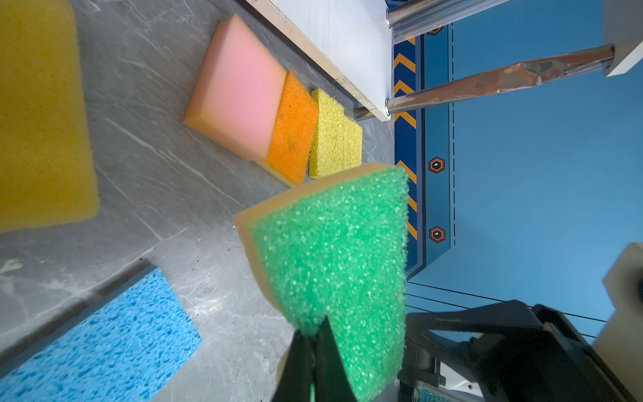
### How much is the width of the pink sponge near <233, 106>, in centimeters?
7.6 centimeters

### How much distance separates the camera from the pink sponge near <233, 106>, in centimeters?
19.4 centimeters

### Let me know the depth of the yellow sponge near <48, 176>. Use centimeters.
11.3 centimeters

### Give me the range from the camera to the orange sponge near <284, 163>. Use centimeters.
26.1 centimeters

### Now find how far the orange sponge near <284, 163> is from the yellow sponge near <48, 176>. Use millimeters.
181 millimeters

